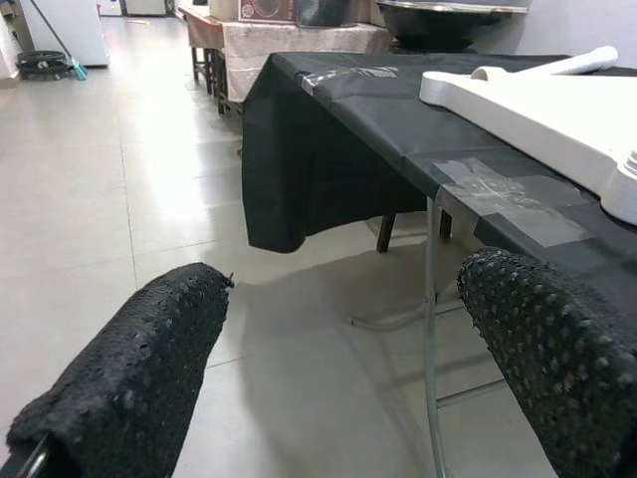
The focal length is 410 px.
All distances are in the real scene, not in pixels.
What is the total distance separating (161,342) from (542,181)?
0.402m

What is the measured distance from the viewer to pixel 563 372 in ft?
0.219

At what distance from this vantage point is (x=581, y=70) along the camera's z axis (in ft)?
2.644

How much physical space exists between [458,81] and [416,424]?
703mm

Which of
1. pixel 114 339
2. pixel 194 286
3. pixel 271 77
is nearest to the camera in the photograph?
pixel 114 339

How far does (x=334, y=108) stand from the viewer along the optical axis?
21.69 inches

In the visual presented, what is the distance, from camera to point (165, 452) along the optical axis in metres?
0.069

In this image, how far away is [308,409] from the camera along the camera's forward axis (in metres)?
0.877

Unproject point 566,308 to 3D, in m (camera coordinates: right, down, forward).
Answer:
(0.042, 0.013, 0.070)

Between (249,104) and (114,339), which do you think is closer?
(114,339)

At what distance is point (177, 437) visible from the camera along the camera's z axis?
7.4 centimetres

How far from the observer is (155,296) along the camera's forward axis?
0.077 metres

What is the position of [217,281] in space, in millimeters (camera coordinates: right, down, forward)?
(-26, 12, 99)

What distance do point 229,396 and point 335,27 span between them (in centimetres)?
111.9

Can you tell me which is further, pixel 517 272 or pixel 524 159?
pixel 524 159

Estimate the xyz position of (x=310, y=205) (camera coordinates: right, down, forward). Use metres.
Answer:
(-0.035, -0.069, 0.984)

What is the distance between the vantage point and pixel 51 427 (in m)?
0.051

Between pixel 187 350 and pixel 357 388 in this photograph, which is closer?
pixel 187 350

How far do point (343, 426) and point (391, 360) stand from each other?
0.726 ft

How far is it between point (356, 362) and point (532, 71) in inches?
28.46

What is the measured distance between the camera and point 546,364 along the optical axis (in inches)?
2.78

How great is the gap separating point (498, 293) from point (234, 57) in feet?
4.087

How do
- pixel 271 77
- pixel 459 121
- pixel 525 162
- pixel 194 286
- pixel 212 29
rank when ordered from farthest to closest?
pixel 212 29
pixel 271 77
pixel 459 121
pixel 525 162
pixel 194 286
